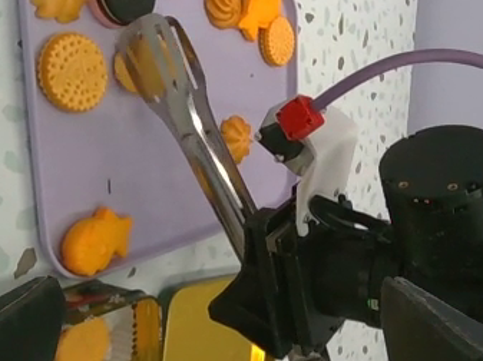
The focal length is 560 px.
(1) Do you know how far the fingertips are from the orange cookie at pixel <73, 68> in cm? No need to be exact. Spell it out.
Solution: twenty-four centimetres
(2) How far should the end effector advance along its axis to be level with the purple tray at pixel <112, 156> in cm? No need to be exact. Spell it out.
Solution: twenty centimetres
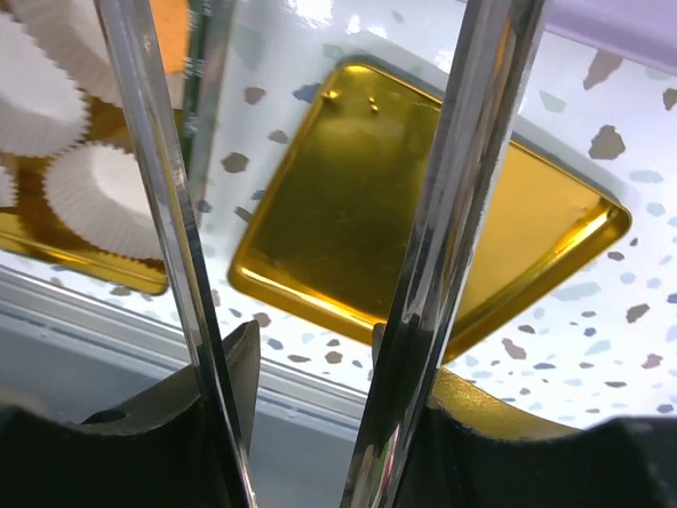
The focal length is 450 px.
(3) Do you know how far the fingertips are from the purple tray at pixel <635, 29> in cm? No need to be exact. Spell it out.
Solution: seventeen centimetres
